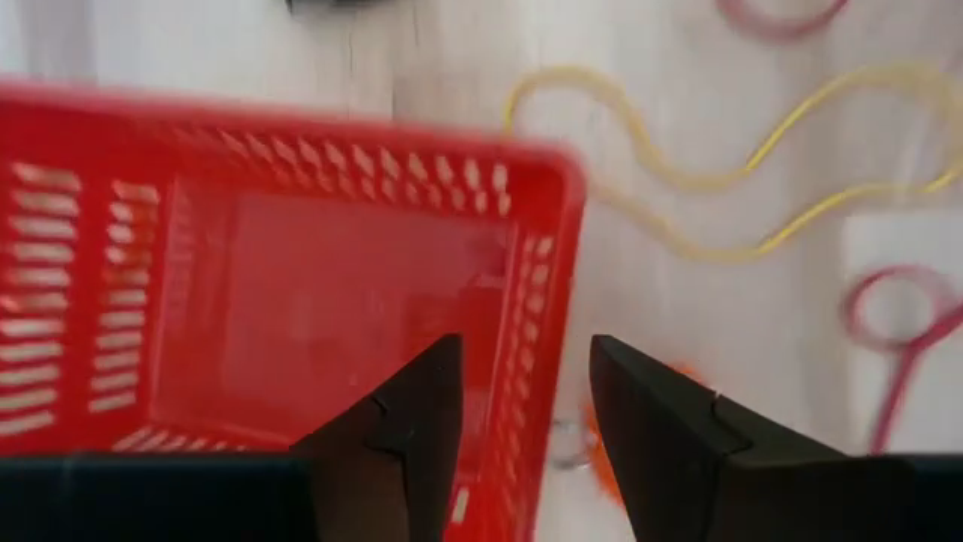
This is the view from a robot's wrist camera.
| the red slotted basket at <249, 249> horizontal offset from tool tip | Left by 9 cm |
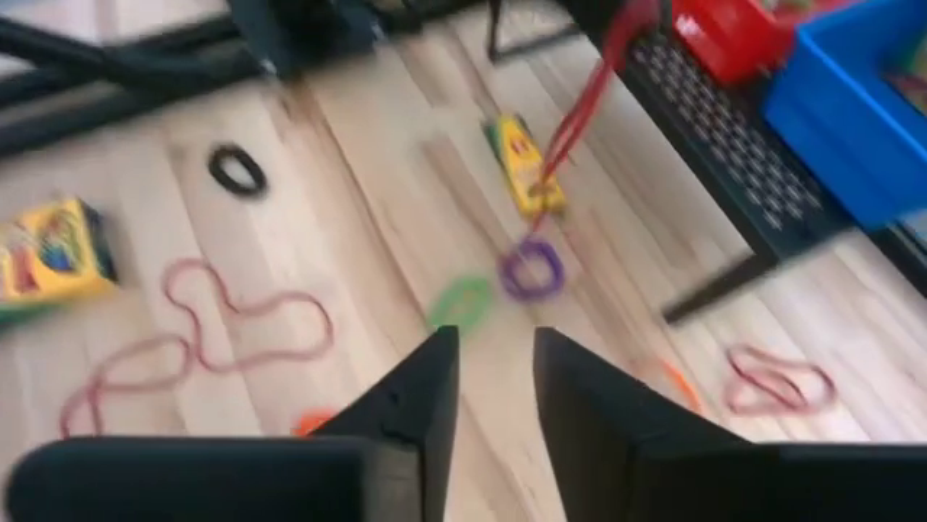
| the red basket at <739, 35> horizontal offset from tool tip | Right by 14 cm |
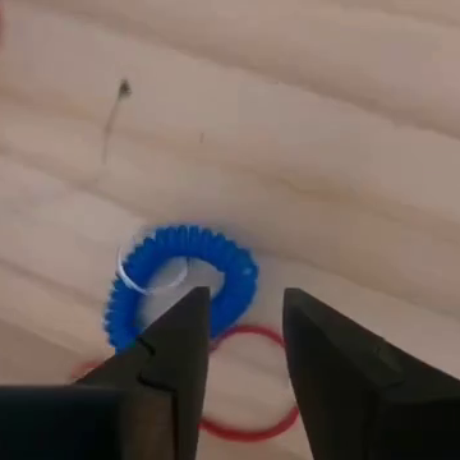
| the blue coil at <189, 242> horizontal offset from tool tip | Left by 2 cm |
